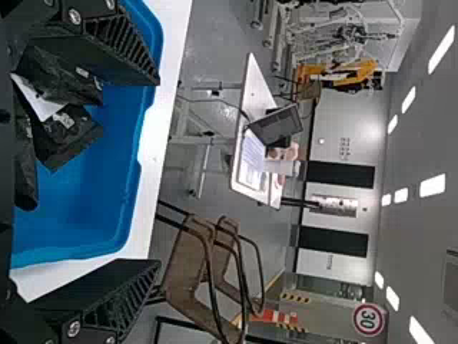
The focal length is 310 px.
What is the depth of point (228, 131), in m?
3.181
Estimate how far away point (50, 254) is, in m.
0.312
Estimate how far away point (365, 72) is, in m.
6.229
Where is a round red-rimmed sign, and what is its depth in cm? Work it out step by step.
Pixel: (368, 313)
Endpoints: (352, 320), (384, 320)
Span in the image = 384 - 352 = 32 px
Physical span: about 45.0 cm
Distance = focal length * physical span / span in the image = 310 * 45.0 / 32 = 435.9 cm
